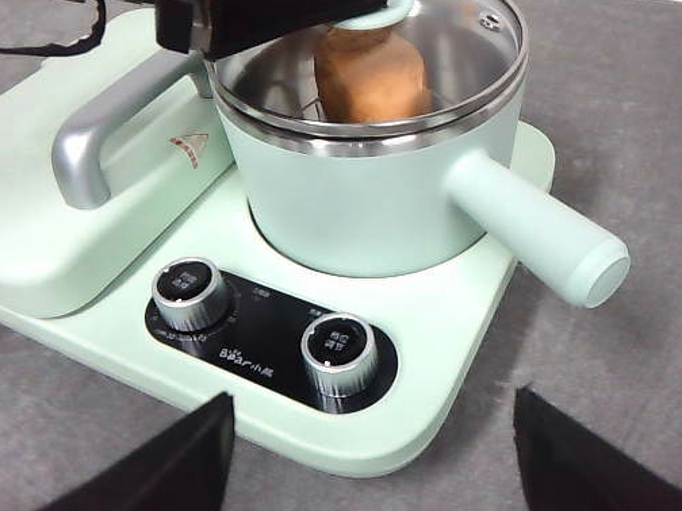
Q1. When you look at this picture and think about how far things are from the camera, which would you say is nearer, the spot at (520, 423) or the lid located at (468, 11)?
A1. the spot at (520, 423)

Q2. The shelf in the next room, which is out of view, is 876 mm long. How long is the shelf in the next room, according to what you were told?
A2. The shelf is 876 mm long.

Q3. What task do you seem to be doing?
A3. Handling the pot's lid

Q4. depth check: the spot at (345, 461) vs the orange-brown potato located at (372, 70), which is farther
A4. the orange-brown potato located at (372, 70)

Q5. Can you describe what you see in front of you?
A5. A mint-green Bear cooking appliance sits on a grey surface, with two silver-and-black knobs on a black control panel. On it is a mint-green pot with a long handle and a clear lid, and an orange-brown item shows through the lid. To the left is a mint-green cover with a silver handle, and dark gripper parts show at the edges of the view.

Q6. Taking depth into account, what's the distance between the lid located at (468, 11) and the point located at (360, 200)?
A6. approximately 5 in

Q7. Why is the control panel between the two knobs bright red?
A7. The control panel is black, not bright red.

